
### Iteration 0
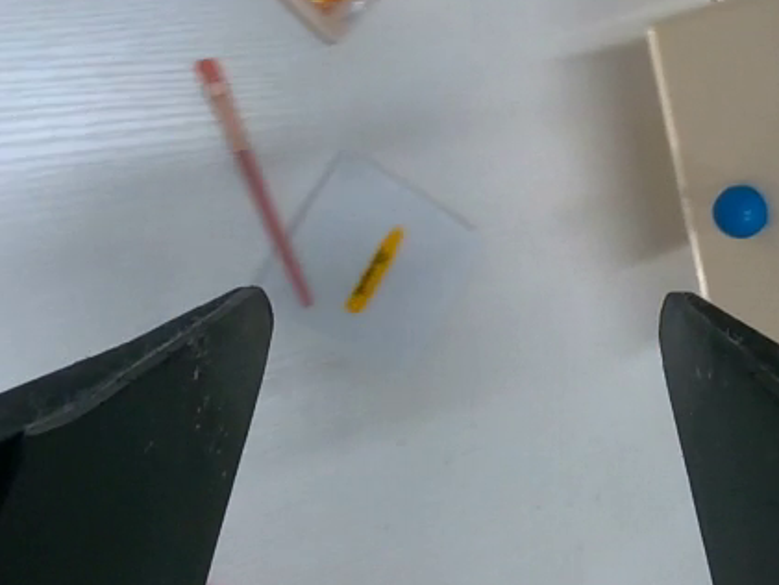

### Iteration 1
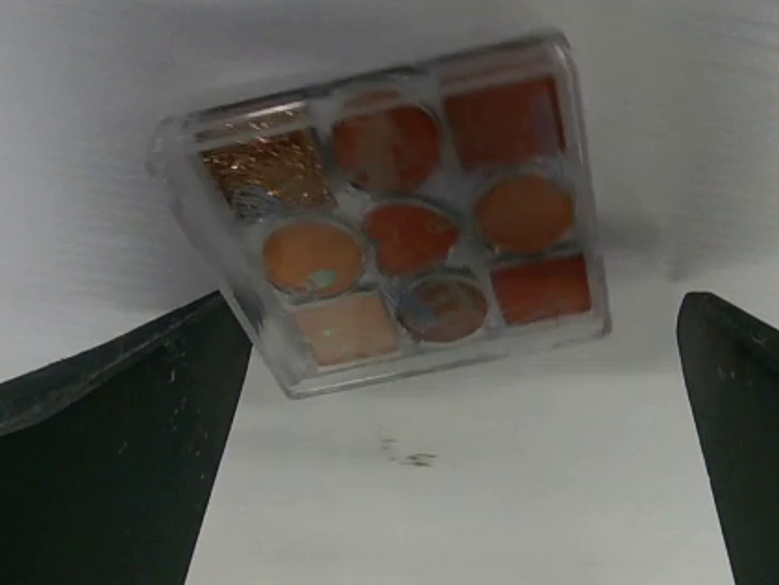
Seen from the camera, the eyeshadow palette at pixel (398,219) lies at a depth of 5 inches.
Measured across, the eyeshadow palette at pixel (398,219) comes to 3 inches.
